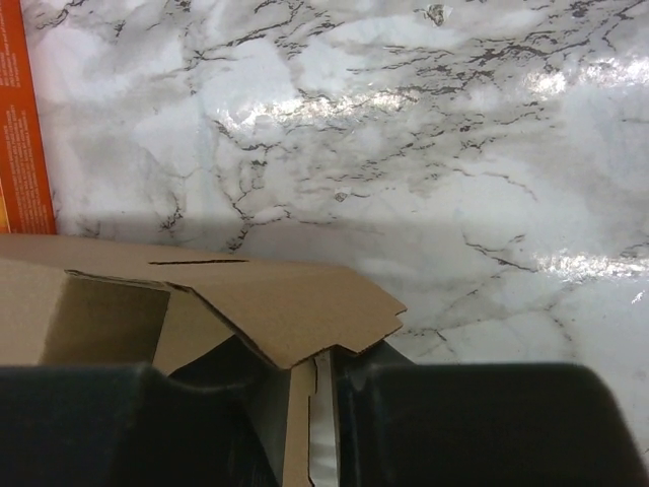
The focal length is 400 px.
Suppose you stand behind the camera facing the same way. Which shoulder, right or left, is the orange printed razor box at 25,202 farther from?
right
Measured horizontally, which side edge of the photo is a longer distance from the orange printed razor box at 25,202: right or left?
right
